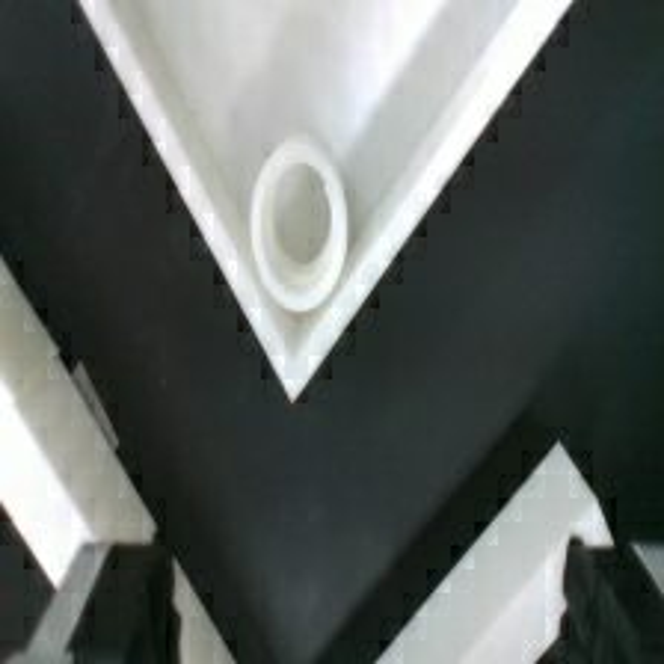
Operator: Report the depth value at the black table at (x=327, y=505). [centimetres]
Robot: Approximately 20.9 cm
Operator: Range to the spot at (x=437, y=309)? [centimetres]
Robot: Approximately 19.7 cm
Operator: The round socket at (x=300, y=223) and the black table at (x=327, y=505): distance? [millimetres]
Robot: Approximately 72 mm
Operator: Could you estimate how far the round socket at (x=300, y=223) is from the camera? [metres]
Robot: Approximately 0.189 m
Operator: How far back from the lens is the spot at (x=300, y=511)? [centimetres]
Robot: Approximately 20.9 cm
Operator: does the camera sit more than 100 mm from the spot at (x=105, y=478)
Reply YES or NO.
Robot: YES
